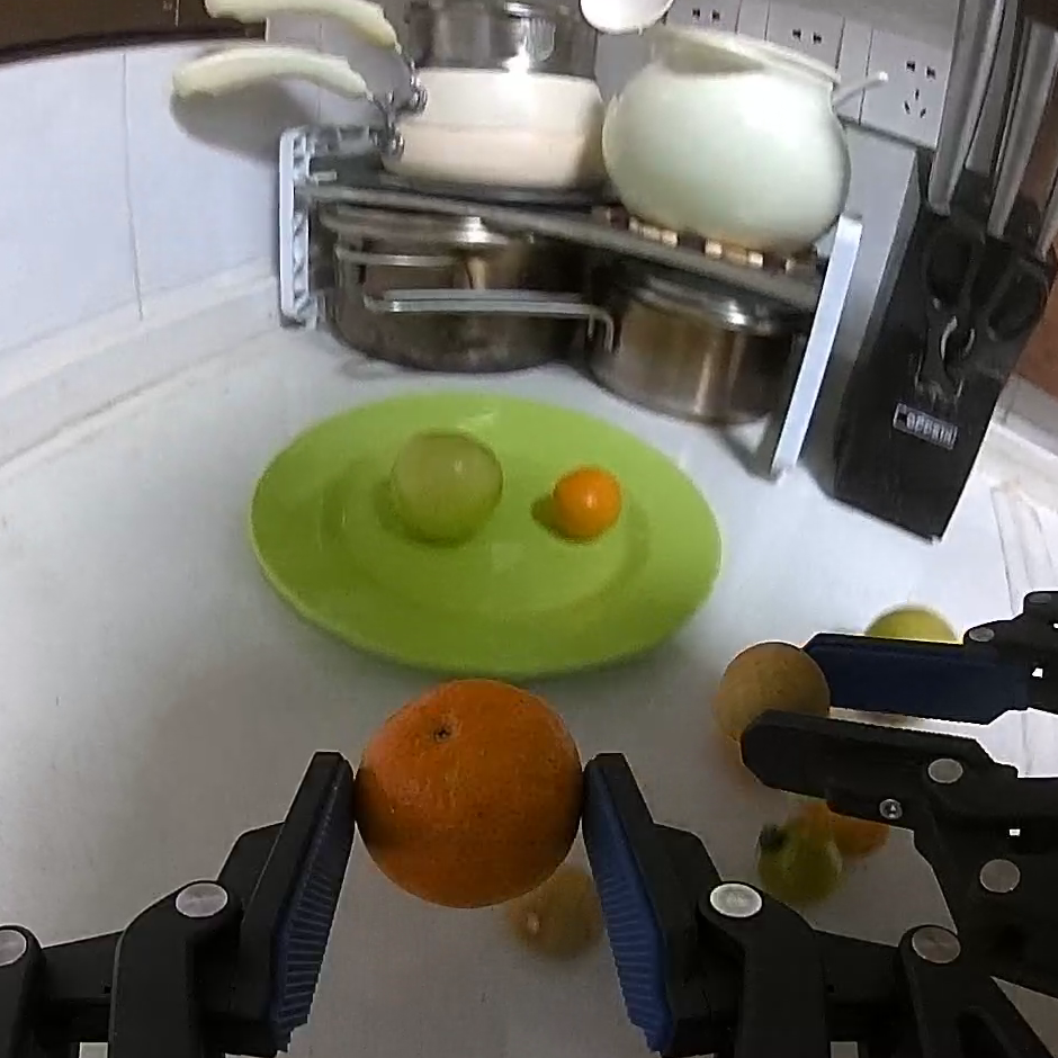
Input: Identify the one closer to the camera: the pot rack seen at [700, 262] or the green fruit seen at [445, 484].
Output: the green fruit
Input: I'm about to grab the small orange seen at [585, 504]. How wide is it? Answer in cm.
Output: 3.3 cm
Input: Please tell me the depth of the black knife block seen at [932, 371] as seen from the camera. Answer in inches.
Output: 12.6 in
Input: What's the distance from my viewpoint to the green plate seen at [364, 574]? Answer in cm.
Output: 29.4 cm
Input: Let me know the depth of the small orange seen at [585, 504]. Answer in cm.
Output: 31.0 cm
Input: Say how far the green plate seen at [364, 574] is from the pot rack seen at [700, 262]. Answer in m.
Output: 0.251 m
